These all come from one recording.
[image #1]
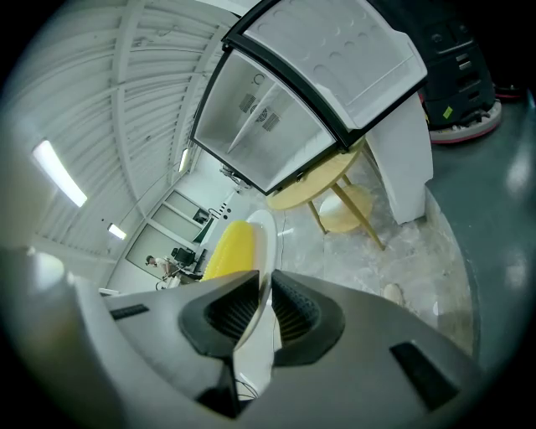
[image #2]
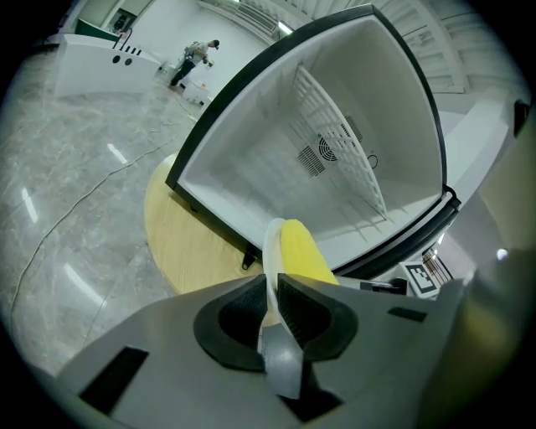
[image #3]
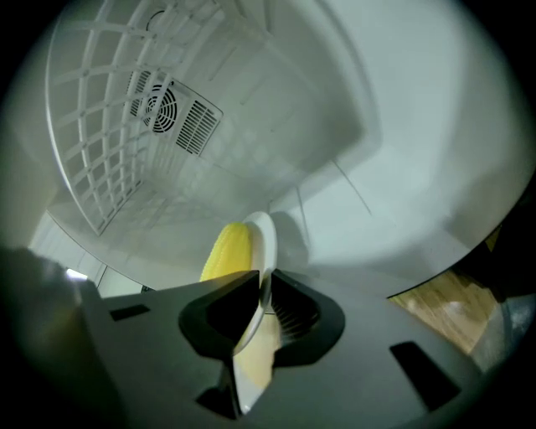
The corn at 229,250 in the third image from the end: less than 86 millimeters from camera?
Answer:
No
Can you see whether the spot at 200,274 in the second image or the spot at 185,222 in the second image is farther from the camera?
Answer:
The spot at 185,222 in the second image
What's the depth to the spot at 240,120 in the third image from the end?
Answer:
556 millimeters
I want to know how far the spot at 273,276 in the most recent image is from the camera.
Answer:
98 millimeters
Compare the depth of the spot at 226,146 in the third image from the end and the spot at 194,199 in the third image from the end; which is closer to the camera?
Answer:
The spot at 226,146 in the third image from the end
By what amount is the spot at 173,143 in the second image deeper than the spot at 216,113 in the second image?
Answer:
1061 millimeters
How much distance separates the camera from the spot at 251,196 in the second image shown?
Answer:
342 millimeters
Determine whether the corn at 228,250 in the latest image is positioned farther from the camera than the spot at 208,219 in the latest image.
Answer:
No
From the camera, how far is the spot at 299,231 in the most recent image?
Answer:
143 millimeters
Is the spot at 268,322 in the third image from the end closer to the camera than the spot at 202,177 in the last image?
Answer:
No
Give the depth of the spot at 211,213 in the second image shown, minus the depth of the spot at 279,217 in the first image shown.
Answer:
-1673 millimeters
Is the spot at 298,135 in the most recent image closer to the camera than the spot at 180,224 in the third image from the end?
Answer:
Yes
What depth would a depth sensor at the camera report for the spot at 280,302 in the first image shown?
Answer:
90 millimeters
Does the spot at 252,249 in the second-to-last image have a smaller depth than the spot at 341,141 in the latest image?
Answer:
No
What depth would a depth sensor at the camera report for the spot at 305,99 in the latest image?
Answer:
136 millimeters
